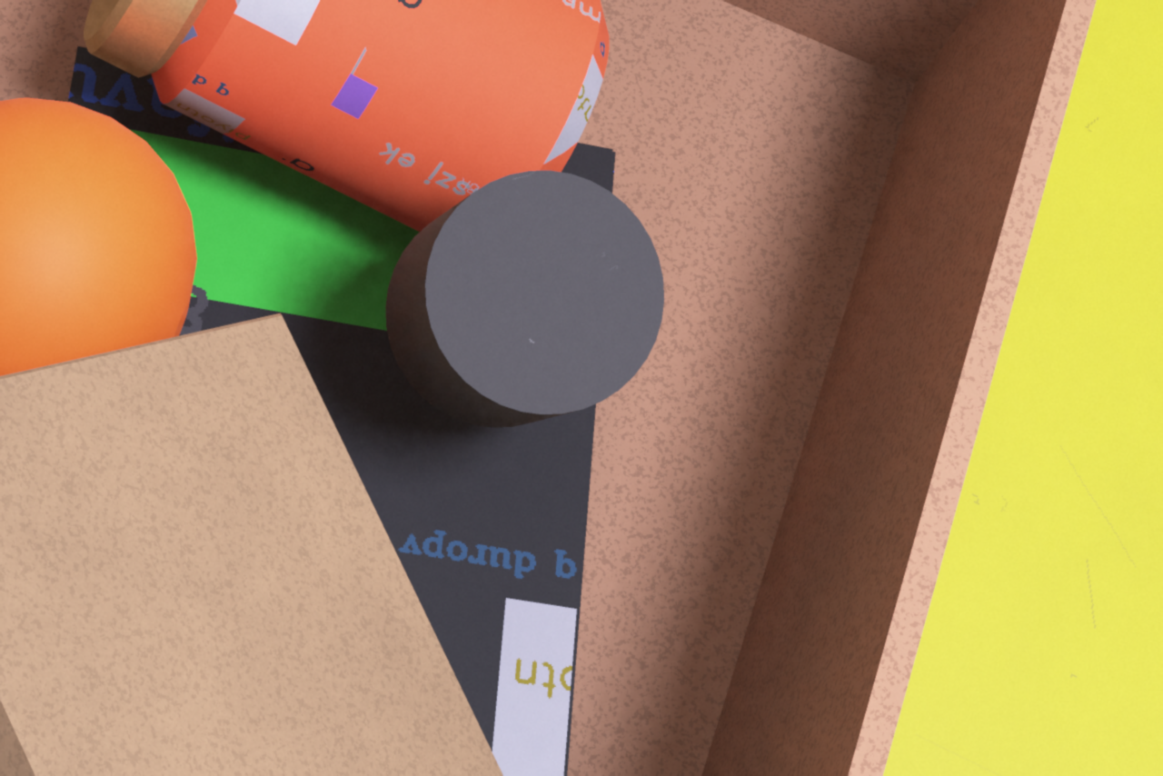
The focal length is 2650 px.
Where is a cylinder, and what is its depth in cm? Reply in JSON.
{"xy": [525, 301], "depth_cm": 50.7}
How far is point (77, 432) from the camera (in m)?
0.453
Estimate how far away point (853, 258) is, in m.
0.637
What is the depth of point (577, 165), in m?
0.613
